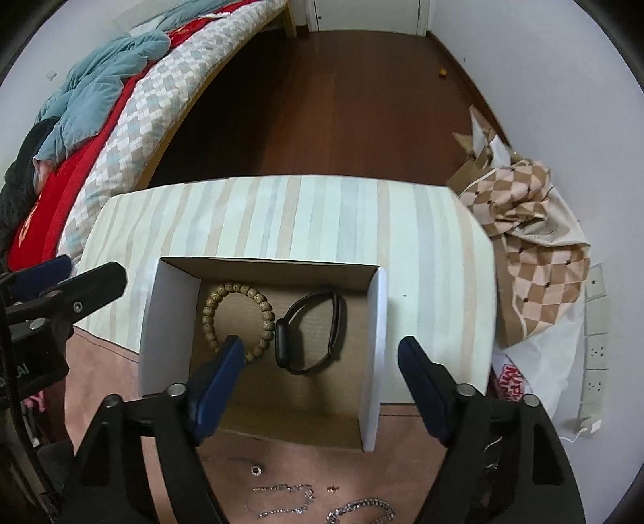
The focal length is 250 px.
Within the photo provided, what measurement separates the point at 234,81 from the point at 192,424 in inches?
63.25

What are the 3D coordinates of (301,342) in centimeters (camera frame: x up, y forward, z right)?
(-5.9, 21.0, -1.7)

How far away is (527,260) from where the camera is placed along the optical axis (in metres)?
0.445

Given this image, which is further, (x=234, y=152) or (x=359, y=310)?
(x=234, y=152)

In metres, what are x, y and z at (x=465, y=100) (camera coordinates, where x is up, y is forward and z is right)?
(0.880, 0.876, 0.736)

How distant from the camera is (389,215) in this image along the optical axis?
235 millimetres

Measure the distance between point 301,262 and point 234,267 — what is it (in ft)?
0.187

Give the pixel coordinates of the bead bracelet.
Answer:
[238,323]

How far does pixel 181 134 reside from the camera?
0.949 metres

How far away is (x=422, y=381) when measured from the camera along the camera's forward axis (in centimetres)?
8.3

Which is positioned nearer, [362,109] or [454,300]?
[454,300]

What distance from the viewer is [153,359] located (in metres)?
0.163

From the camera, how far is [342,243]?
0.771 ft

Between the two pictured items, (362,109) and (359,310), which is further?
(362,109)

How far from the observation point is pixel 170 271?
187mm

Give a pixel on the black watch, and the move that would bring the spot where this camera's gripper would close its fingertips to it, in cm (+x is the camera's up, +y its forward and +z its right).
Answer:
(310, 331), offset (-1.4, 8.3, -1.0)

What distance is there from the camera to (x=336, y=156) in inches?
31.97

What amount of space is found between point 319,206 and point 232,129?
0.952 m

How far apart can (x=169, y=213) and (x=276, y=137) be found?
0.759 m

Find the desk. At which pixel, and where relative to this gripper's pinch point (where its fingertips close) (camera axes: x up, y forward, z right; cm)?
(322,214), offset (9.6, 11.6, 0.1)

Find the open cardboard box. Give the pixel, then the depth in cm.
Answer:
(169,323), 18.6 cm
